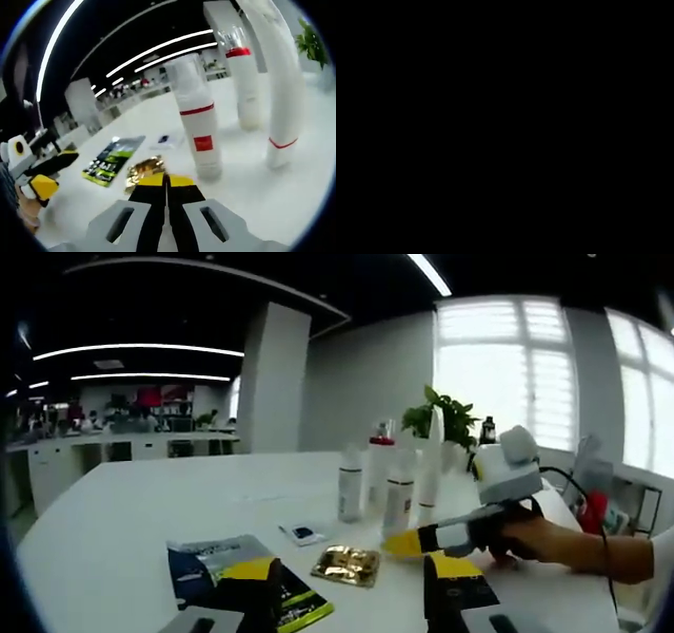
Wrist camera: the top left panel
gripper aperture needed for the red-banded bottle @ (197,123)?
1.1 inches
